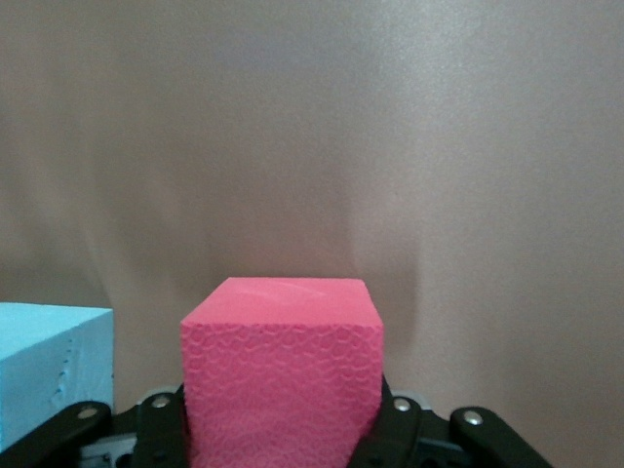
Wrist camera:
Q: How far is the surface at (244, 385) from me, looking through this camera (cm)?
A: 10 cm.
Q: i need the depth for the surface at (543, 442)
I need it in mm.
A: 164 mm.
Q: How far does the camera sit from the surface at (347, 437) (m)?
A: 0.10 m.
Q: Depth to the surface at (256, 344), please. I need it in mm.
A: 99 mm.
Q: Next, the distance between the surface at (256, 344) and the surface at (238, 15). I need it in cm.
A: 14 cm.
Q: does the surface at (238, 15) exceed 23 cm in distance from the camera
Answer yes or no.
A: No.
